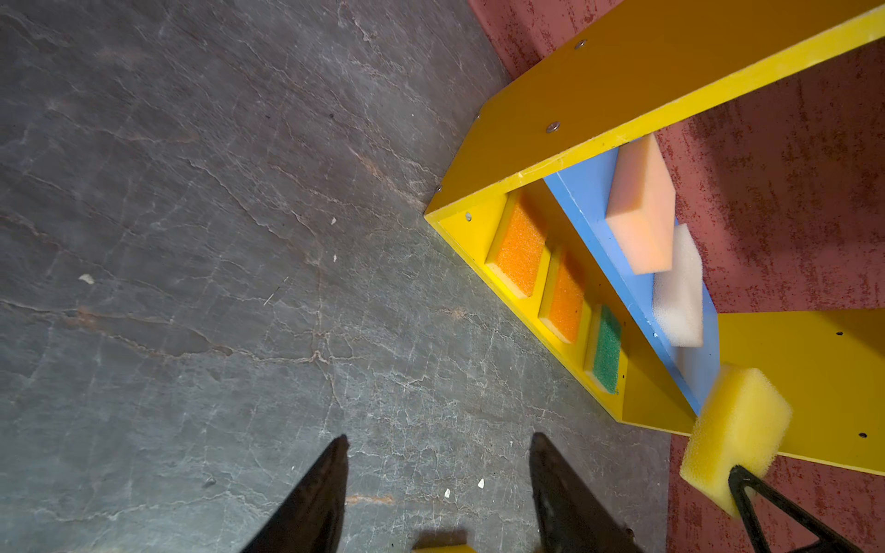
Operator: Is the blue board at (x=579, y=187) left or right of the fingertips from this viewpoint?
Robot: right
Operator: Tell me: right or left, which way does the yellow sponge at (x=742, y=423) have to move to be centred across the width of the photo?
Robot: left
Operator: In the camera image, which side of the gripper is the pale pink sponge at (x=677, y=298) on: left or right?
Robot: right
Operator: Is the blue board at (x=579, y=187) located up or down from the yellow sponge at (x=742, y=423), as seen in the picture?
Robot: up
